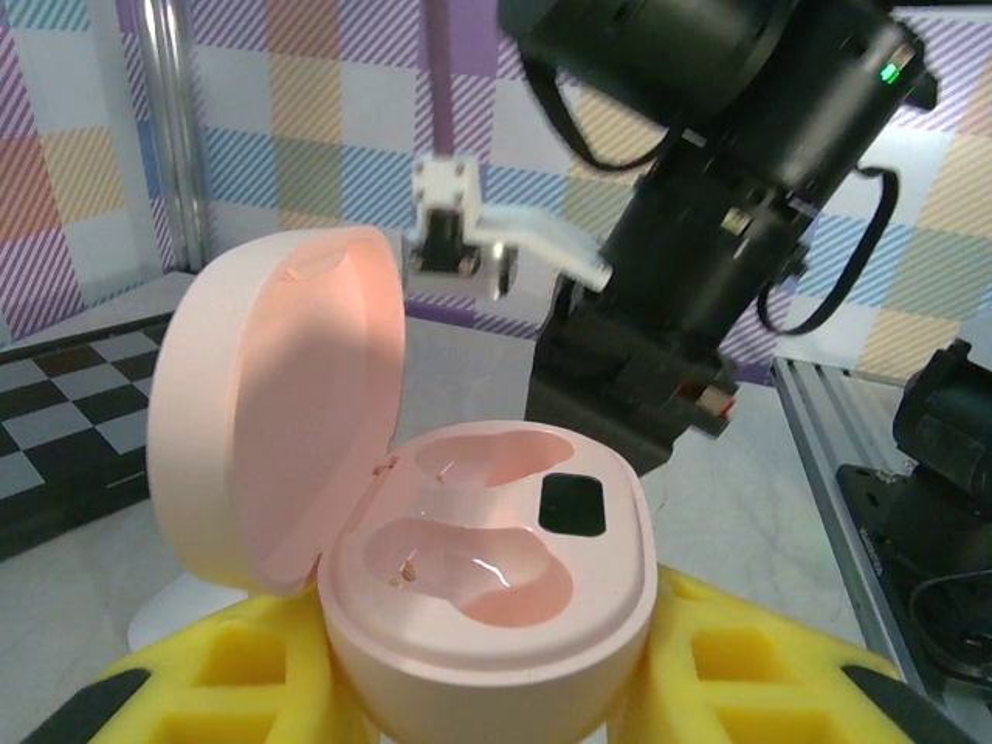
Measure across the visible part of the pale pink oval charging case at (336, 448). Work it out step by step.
True size ≈ 5.7 cm
Edge pixels: (181, 303), (608, 702)
Apparent size = sqrt((608 - 181)^2 + (702 - 303)^2) = 584 px
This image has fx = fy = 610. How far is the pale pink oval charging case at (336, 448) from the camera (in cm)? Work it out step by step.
Depth = focal length * true size / apparent size = 610 * 5.7 / 584 = 6.0 cm
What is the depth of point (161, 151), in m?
0.723
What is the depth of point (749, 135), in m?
0.181
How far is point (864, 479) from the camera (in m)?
0.478
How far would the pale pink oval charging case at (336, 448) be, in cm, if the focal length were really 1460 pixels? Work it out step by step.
Depth = focal length * true size / apparent size = 1460 * 5.7 / 584 = 14.2 cm
